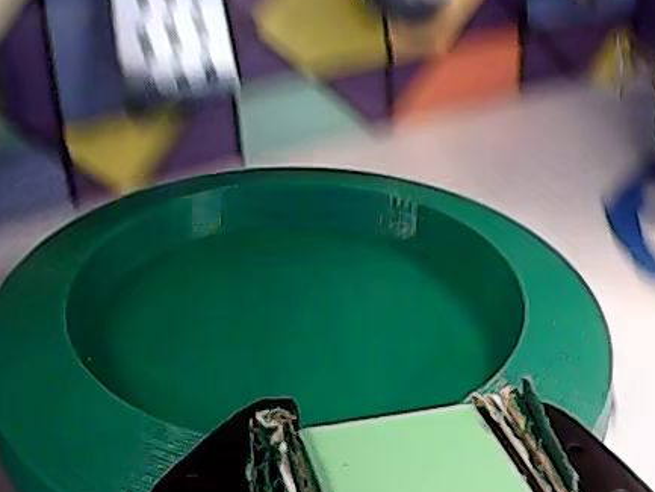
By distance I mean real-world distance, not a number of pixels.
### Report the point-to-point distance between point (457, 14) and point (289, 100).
0.076 metres

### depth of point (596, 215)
0.327 metres

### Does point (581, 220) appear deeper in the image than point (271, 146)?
no

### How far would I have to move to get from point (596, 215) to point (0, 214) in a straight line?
0.201 metres

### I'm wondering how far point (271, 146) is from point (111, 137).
0.062 metres

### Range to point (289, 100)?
0.370 metres

